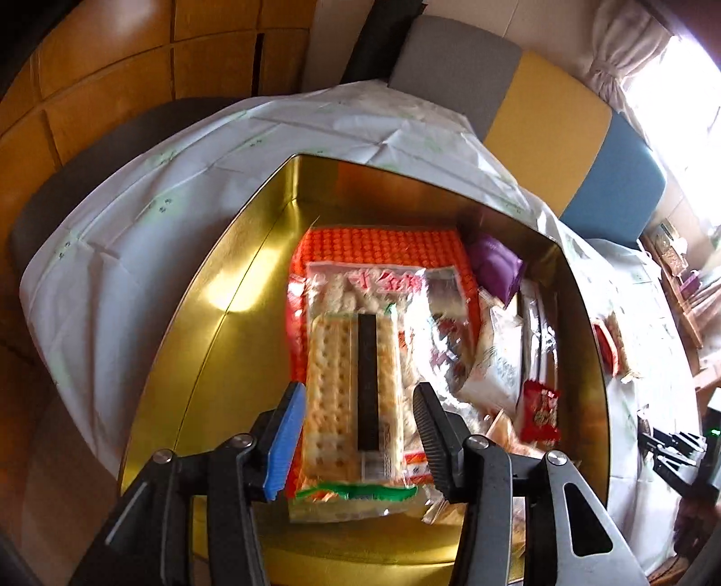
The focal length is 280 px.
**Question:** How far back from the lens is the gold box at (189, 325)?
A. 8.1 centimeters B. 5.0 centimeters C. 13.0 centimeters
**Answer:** C

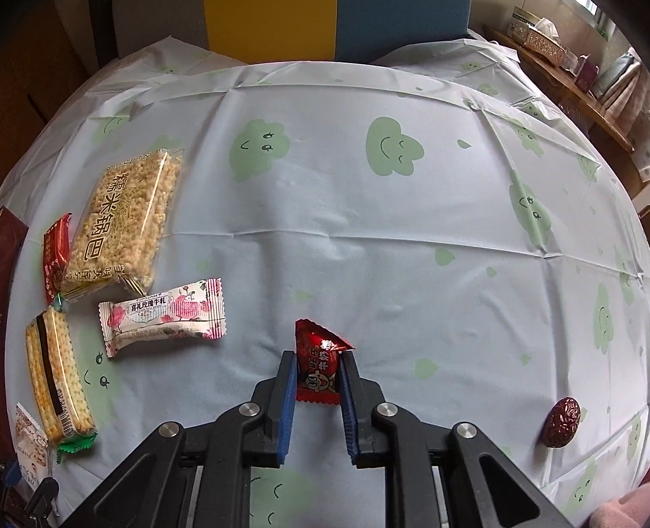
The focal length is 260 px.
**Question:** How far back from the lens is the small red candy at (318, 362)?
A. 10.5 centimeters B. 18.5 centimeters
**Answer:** A

